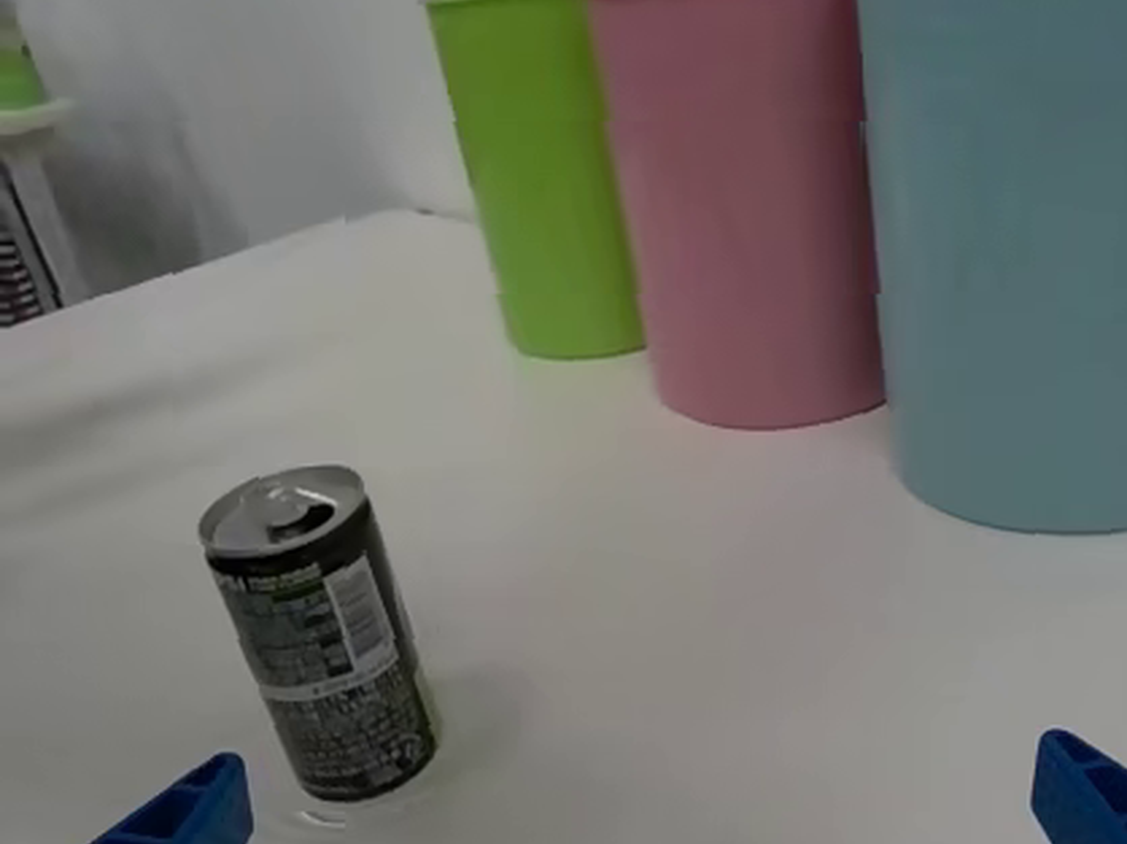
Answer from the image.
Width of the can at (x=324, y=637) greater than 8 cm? no
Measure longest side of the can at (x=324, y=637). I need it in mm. Roughly 112 mm.
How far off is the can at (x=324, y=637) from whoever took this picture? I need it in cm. Close to 32.4 cm.
